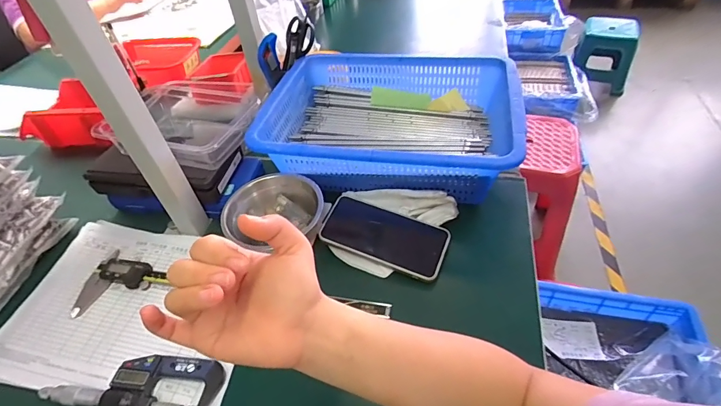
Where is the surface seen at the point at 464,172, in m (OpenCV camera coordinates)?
(0.125, -0.037, 0.469)

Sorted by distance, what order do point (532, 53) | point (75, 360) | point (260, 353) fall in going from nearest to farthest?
point (260, 353) < point (75, 360) < point (532, 53)

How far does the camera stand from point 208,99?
0.715 m

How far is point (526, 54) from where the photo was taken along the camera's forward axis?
1.691 m

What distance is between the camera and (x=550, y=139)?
1.071m

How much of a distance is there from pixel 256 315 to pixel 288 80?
43.0 cm

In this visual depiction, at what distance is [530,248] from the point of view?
0.472 metres

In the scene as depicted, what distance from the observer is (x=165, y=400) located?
15.57 inches

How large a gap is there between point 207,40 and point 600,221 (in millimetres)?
1340

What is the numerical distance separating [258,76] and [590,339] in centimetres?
78.7

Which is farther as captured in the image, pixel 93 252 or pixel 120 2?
pixel 120 2

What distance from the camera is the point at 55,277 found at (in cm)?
50.6

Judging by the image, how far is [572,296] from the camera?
0.780m

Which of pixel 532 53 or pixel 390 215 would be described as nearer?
pixel 390 215

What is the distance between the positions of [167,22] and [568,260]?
1.351 metres

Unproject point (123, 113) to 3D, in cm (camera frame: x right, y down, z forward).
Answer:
(-24.0, -9.0, 39.6)

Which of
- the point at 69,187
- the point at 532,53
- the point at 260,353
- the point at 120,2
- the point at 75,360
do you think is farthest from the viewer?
the point at 532,53

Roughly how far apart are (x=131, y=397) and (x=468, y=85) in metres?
0.602

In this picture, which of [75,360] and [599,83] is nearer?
[75,360]

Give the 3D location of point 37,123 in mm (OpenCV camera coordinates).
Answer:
(-547, -135, 661)

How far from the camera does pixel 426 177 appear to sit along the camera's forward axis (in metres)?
0.498

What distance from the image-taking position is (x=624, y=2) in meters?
1.832

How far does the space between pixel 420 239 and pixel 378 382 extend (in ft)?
0.724
